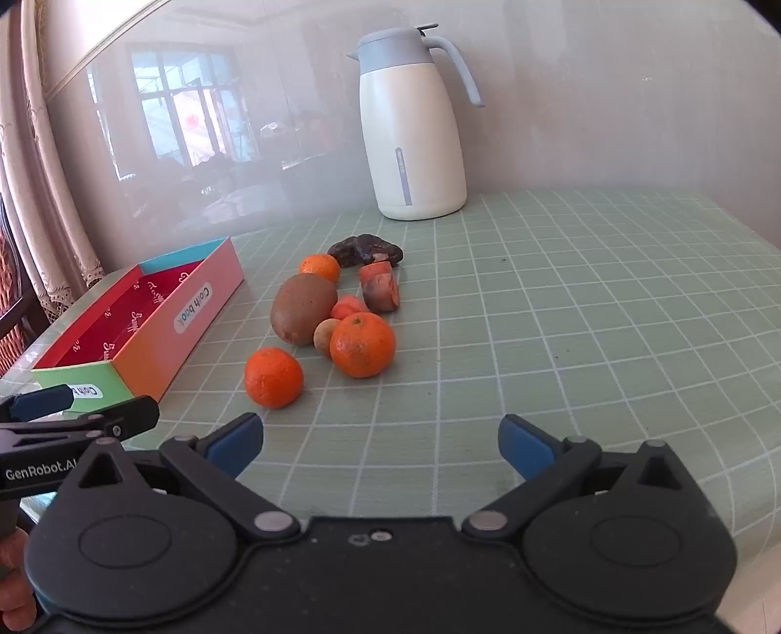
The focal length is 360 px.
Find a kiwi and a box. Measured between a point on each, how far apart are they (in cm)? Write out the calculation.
Kiwi: pixel (305, 300), depth: about 26.1 cm
Box: pixel (126, 348), depth: about 22.3 cm
Gap in the image plane: about 14.0 cm
Depth gap = 26.1 - 22.3 = 3.8 cm
Total distance = sqrt(gap in the image plane^2 + depth gap^2) = sqrt(14.0^2 + 3.8^2) = 14.5 cm
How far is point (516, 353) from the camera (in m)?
0.22
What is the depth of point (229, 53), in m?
0.44
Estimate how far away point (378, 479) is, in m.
0.17
